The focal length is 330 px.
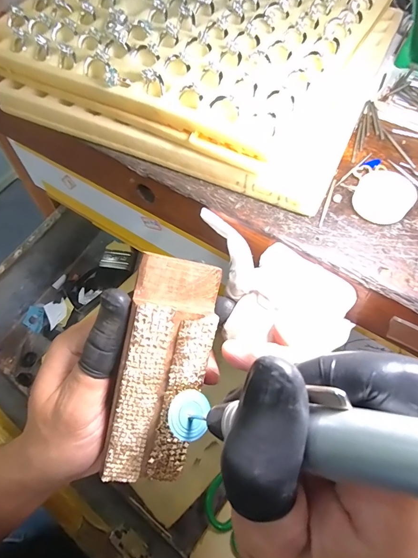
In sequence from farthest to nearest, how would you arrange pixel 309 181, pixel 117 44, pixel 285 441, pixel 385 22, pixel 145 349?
1. pixel 385 22
2. pixel 117 44
3. pixel 309 181
4. pixel 145 349
5. pixel 285 441

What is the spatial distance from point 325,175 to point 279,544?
0.654ft

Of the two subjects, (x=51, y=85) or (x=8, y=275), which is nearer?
(x=51, y=85)

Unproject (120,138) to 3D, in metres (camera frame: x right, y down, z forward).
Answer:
(-0.061, -0.097, 0.230)

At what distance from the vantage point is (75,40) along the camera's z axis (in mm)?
249

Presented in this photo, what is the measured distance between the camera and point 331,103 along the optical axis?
230 millimetres

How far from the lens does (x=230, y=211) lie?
0.686ft

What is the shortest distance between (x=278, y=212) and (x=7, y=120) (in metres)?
0.284

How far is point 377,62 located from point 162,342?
29.2cm

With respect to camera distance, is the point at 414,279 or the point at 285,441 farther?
the point at 414,279

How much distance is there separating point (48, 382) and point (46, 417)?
0.061ft

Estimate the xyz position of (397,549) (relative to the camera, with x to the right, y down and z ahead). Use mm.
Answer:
(50, 72, 84)

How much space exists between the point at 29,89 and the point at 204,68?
136 millimetres

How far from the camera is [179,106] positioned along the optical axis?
208 mm

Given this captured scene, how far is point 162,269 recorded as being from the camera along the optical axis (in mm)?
180

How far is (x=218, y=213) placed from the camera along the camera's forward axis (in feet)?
0.693

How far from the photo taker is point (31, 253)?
42.9 cm

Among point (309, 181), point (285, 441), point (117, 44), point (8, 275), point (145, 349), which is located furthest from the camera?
point (8, 275)

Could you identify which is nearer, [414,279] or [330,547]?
[330,547]

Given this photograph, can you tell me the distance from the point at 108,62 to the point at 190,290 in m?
0.172

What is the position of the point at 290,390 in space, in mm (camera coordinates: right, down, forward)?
(24, 33, 94)

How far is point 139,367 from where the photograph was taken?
0.172 m

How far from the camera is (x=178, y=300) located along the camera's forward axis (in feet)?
0.606
